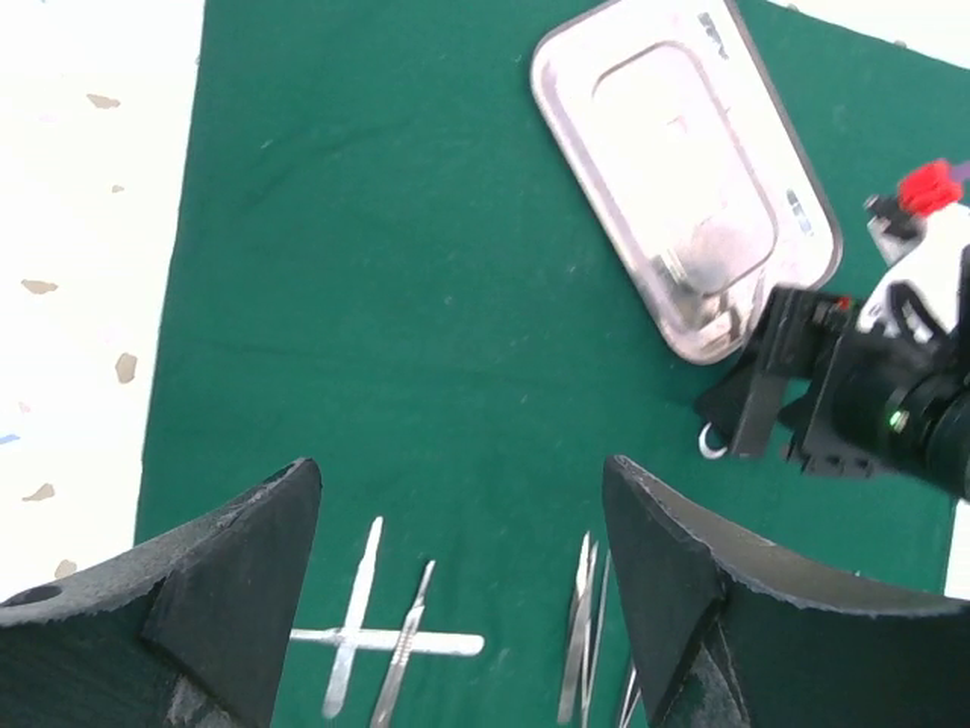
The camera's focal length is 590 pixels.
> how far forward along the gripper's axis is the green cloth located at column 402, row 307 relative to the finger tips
Approx. 19.2 cm.
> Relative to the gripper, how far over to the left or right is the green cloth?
Left: 4.8 cm.
